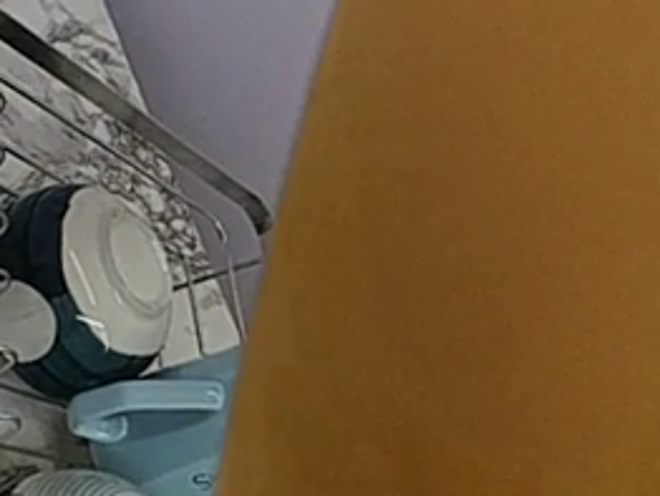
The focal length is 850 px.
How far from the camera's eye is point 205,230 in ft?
2.332

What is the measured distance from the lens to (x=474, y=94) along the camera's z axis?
6.1cm

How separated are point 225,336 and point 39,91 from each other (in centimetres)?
24.6

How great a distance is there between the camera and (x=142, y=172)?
63.1 centimetres

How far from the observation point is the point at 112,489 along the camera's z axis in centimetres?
36.2

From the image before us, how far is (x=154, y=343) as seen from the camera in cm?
42.3

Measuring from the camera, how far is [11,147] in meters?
0.504

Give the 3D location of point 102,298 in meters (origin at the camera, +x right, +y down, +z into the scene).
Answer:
(-0.107, 0.023, 0.388)

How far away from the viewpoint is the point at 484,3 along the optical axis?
6.2 cm

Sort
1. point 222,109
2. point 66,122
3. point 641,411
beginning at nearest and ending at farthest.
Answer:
point 641,411
point 66,122
point 222,109

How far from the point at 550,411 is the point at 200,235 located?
2.177 feet

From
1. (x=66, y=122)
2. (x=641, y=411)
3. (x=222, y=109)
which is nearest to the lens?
(x=641, y=411)

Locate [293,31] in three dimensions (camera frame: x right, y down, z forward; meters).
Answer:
(-0.030, -0.182, 0.700)

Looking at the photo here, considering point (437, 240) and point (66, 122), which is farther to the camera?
point (66, 122)

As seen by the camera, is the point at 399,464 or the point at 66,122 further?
the point at 66,122

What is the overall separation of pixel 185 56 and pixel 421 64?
27.40 inches

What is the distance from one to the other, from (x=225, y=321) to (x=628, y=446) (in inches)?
25.56

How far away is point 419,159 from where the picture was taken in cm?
6.2

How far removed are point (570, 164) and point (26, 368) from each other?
1.234 ft

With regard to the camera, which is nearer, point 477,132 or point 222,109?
point 477,132

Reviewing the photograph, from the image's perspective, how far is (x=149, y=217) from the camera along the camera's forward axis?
25.05 inches

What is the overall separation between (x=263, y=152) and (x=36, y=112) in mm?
224

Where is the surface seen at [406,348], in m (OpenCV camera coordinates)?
(0.005, 0.007, 0.059)
